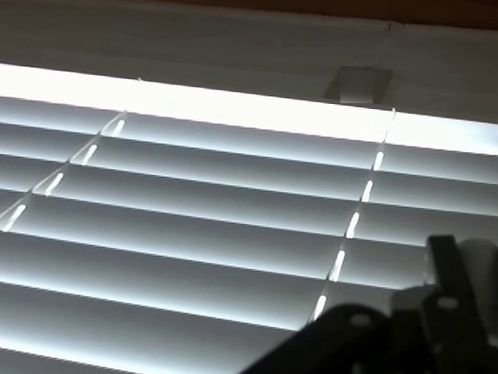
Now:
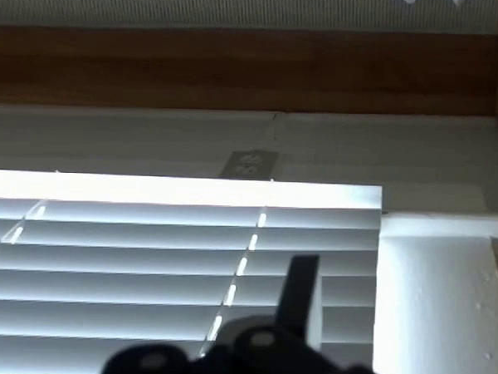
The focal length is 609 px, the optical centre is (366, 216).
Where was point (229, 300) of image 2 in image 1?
[335, 274]
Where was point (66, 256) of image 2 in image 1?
[142, 189]
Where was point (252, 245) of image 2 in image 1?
[366, 195]
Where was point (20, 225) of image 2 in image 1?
[94, 142]
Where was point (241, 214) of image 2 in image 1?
[352, 151]
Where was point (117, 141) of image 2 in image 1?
[215, 45]
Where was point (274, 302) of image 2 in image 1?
[393, 284]
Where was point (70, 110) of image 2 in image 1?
[169, 6]
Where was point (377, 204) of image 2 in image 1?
out of view
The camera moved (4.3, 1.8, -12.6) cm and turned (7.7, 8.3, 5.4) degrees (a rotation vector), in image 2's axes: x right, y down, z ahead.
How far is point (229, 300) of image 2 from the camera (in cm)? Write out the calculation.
Match in image 1: (335, 274)
Lens distortion: small
With the camera's turn undone = (335, 274) rotated by (-7.7, -8.3, -5.4) degrees = (253, 367)
Parallax in y = 367 - 300 = 67 px
Pixels from centre = 367 - 216 = 151 px
Depth = (focal length * move down - pixels from centre * move ahead) / parallax = (609 * 1.8 - 151 * (-12.6)) / 67 = (1096.2 - (-1902.6)) / 67 = 2998.8 / 67 = 44.8 cm
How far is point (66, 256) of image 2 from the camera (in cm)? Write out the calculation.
Match in image 1: (142, 189)
Lens distortion: small
With the camera's turn undone = (142, 189) rotated by (-7.7, -8.3, -5.4) degrees = (36, 299)
Parallax in y = 299 - 256 = 43 px
Pixels from centre = 299 - 216 = 83 px
Depth = (focal length * move down - pixels from centre * move ahead) / parallax = (609 * 1.8 - 83 * (-12.6)) / 43 = (1096.2 - (-1045.8)) / 43 = 2142 / 43 = 49.8 cm
